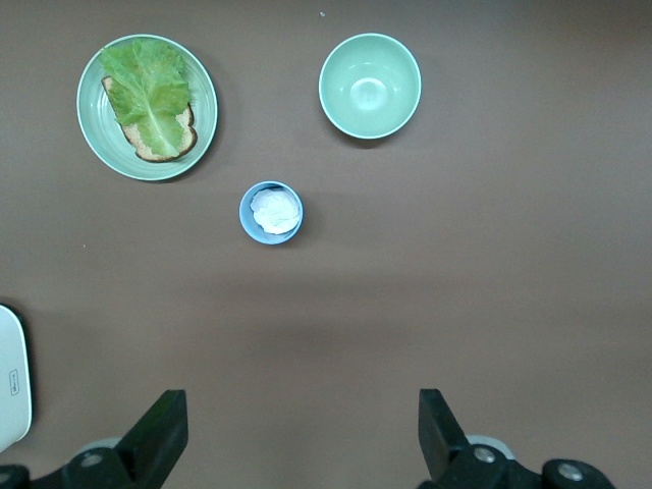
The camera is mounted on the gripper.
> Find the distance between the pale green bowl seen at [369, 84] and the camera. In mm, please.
557
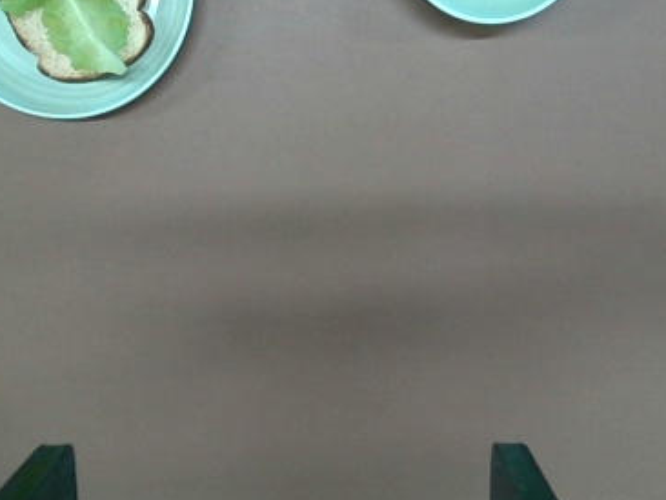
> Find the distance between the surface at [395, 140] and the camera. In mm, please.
546
